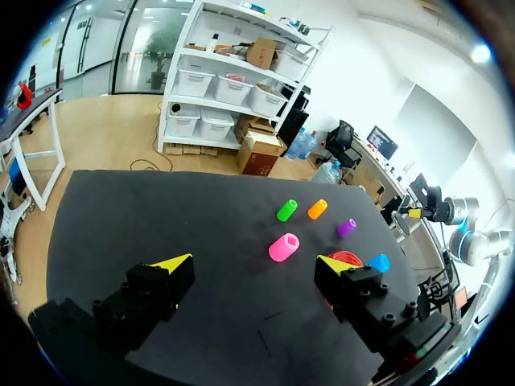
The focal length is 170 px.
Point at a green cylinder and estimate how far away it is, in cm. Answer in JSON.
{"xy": [288, 208], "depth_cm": 37.9}
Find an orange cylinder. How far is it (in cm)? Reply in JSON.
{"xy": [317, 209], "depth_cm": 43.7}
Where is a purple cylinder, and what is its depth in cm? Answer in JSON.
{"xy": [348, 227], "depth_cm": 44.3}
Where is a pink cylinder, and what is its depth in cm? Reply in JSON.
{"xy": [286, 244], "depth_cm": 29.5}
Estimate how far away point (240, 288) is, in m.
0.247
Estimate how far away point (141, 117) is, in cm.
157.8
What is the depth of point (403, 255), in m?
0.569
